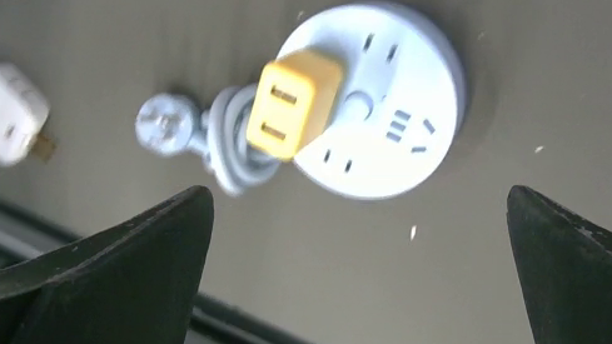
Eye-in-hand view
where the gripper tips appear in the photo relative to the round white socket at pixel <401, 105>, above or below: Below
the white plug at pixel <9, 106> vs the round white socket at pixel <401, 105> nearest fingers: The round white socket
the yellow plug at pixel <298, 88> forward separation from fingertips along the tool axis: 6.6 cm
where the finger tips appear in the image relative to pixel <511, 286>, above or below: Above
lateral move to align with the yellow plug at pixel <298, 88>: Left 2.7 cm
